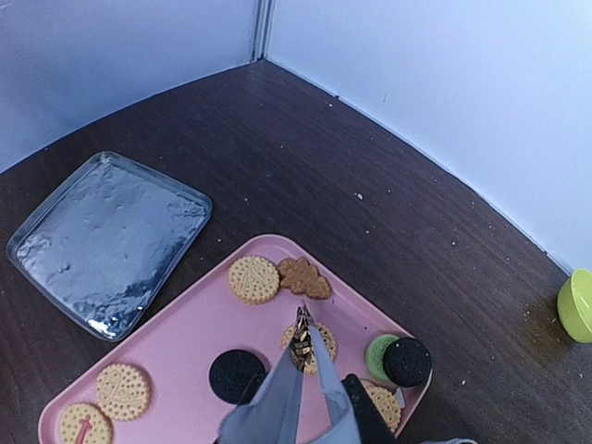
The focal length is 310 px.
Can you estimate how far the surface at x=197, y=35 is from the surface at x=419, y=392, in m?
Around 0.634 m, point to point.
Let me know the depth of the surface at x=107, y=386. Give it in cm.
Roughly 19.2 cm from the viewpoint.
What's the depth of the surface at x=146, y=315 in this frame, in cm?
About 24.9 cm from the camera.
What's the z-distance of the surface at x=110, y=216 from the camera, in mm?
Around 300 mm.
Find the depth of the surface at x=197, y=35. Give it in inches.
19.5 in.
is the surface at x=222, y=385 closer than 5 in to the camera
no
